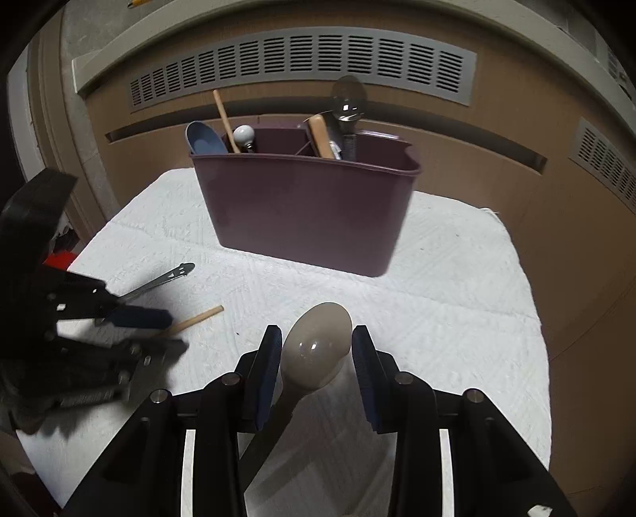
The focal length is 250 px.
- In this picture, how far from the camera is point (194,229) in mm?
= 265
- Depth reading at point (408,228) in mm?
= 265
- Can you measure point (194,229) to point (408,228) in mm?
= 251
- What is the distance between the camera and point (297,418) in mm?
= 137
- How far away does point (182,354) sit from the point where this was shot in mm?
= 163
- Tell me the distance between the camera and point (192,385). Answer in mm.
= 147
